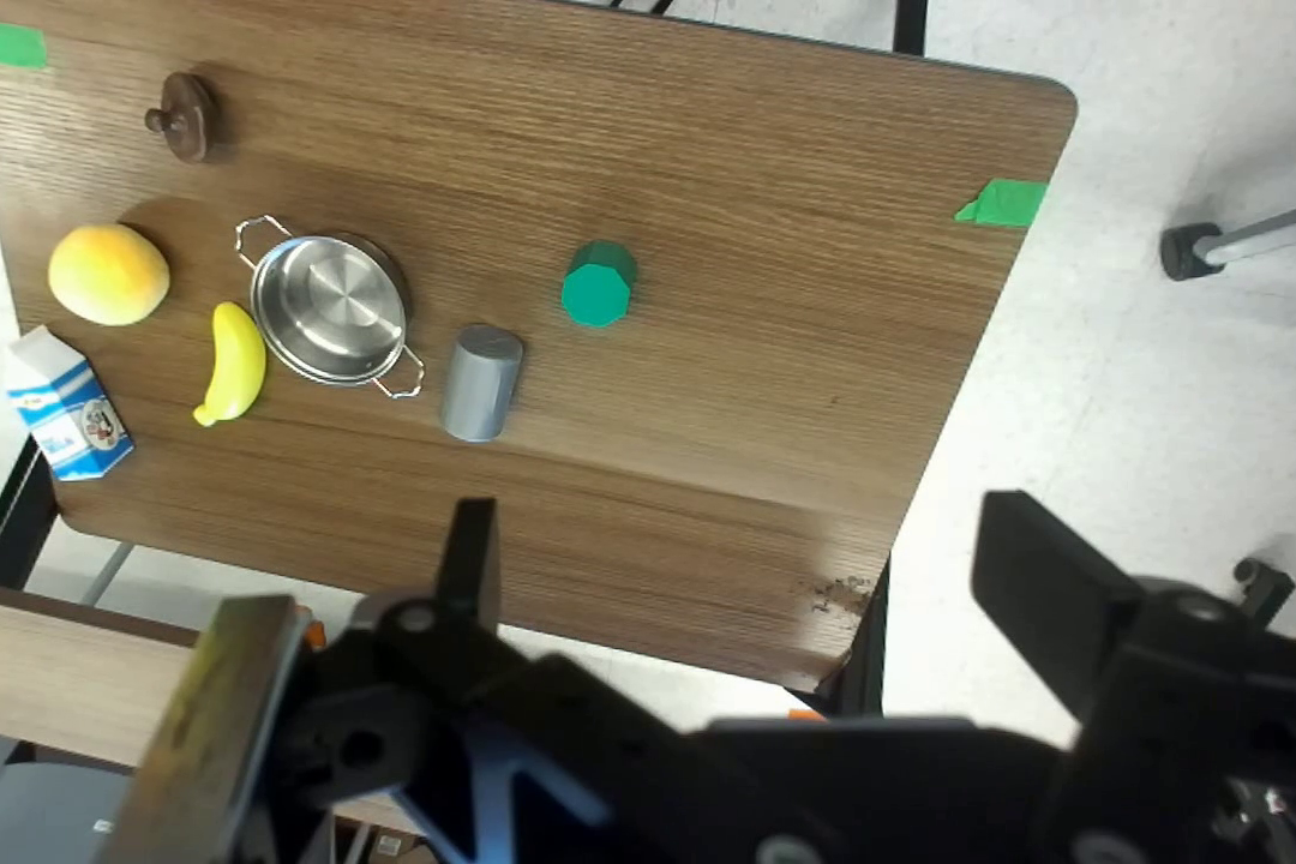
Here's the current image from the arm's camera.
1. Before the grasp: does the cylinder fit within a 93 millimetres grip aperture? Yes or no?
yes
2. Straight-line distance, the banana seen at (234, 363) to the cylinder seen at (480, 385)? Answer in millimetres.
178 millimetres
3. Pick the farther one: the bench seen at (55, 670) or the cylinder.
the bench
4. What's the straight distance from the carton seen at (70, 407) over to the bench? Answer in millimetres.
182 millimetres
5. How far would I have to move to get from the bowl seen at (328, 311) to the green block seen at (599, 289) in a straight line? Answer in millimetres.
191 millimetres
